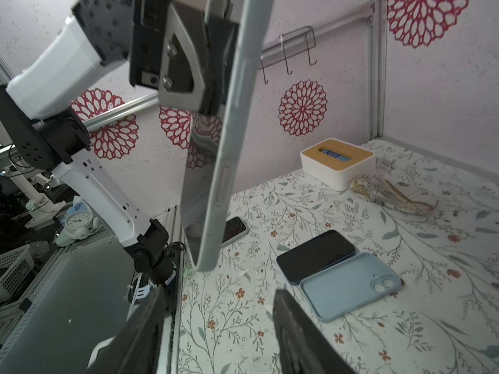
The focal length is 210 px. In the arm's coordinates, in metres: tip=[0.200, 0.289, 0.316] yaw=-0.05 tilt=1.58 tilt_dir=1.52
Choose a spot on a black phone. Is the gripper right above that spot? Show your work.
Black phone: pixel (328, 248)
Going straight down, the gripper lands: below the picture
Offset right in the picture ~ 0.146 m
Offset up in the picture ~ 0.265 m
Picture right, in the arm's axes = (cos(yaw), sin(yaw)) = (cos(-0.05), sin(-0.05)) = (0.999, -0.050)
Picture up, in the arm's axes = (-sin(yaw), cos(yaw)) = (0.050, 0.999)
Move = offset right * picture right + offset up * picture up = 0.146 * (0.999, -0.050) + 0.265 * (0.050, 0.999) = (0.159, 0.257) m
Goal = tip + move = (0.200, 0.289) + (0.159, 0.257) = (0.359, 0.546) m
Length of the move = sqrt(0.159**2 + 0.257**2) = 0.302 m
Lined up (within 0.02 m)? 0.302 >= 0.02, so no
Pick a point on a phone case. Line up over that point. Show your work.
Phone case: pixel (356, 282)
Going straight down, the gripper lands: below the picture
Offset right in the picture ~ 0.159 m
Offset up in the picture ~ 0.192 m
Picture right, in the arm's axes = (cos(yaw), sin(yaw)) = (cos(-0.05), sin(-0.05)) = (0.999, -0.050)
Picture up, in the arm's axes = (-sin(yaw), cos(yaw)) = (0.050, 0.999)
Move = offset right * picture right + offset up * picture up = 0.159 * (0.999, -0.050) + 0.192 * (0.050, 0.999) = (0.168, 0.184) m
Goal = tip + move = (0.200, 0.289) + (0.168, 0.184) = (0.368, 0.473) m
Length of the move = sqrt(0.168**2 + 0.184**2) = 0.249 m
Lined up before the move (within 0.02 m)? 0.249 >= 0.02, so no
